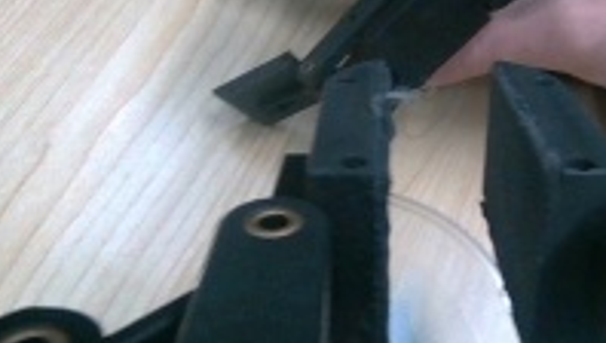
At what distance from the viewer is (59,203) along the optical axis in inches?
10.02

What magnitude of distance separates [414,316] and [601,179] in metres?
0.17

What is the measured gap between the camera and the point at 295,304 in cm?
6.4

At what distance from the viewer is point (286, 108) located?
0.25 metres

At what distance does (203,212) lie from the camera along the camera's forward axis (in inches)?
9.99

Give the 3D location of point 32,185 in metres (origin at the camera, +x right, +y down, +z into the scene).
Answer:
(-0.098, 0.004, 0.258)

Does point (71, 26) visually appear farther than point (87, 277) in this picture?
Yes

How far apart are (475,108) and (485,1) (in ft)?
0.24

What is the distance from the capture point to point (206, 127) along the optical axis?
27.2 centimetres

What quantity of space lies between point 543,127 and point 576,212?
0.01 meters

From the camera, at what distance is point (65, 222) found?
0.823 feet

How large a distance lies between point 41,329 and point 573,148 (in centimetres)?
6.1

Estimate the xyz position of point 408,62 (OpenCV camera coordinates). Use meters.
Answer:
(0.036, -0.037, 0.220)

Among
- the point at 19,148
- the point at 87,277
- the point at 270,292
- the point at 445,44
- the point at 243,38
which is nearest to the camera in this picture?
the point at 270,292

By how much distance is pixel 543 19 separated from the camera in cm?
21.4

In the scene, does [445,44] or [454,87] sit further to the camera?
[454,87]

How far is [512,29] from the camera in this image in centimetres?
22.0

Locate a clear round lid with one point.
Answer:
(448, 341)
